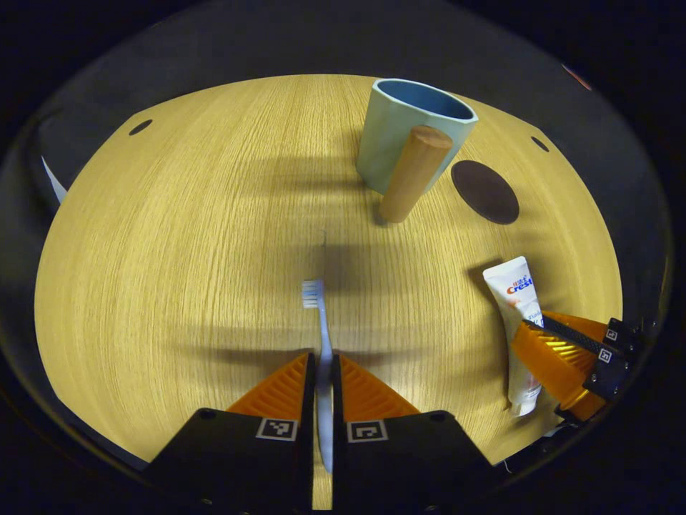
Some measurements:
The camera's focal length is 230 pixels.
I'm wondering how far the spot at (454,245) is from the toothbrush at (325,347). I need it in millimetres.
150 mm
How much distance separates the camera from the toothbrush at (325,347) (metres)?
0.150 m
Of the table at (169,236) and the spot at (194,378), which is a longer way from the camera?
The table at (169,236)
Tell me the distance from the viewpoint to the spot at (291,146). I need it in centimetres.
22.5 cm
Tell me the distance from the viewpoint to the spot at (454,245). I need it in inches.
7.7 in
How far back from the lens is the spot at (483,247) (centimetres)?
20.0 cm
